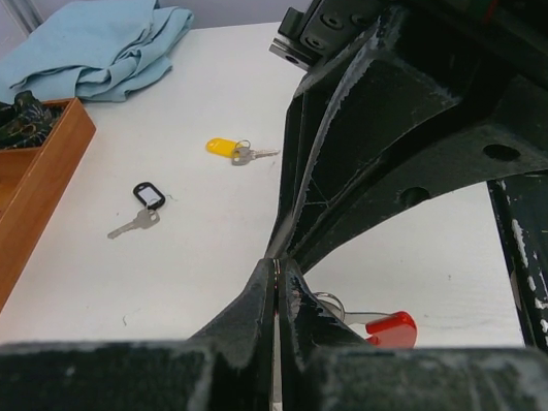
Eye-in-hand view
camera depth of the spot at pixel <257, 192>: 404 mm
the spot at pixel <379, 93>/the spot at pixel <491, 271> farther from lens: the spot at pixel <491, 271>
the spot at pixel <188, 14> depth: 638 mm
closer: the spot at pixel <99, 68> or the spot at pixel <310, 89>: the spot at pixel <310, 89>
sensor-to-spot at pixel <2, 406> distance: 31 mm
real distance the spot at pixel <257, 192> to the spot at pixel <99, 68>: 313 mm
estimated 3D distance, the spot at pixel <491, 271> to the spot at pixel <188, 14>: 569 mm
